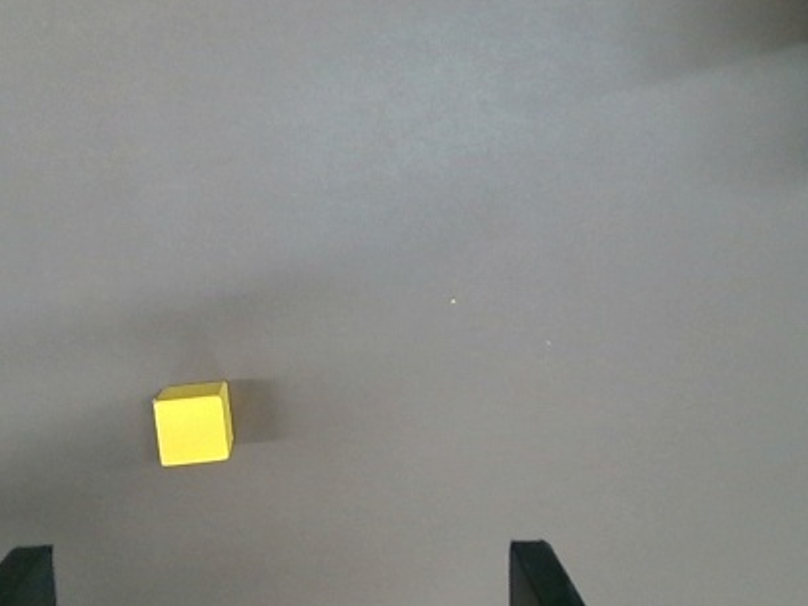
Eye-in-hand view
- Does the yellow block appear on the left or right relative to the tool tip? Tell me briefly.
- Left, as far as I can tell.
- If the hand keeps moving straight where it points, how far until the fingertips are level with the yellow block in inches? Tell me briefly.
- 15.4 inches.
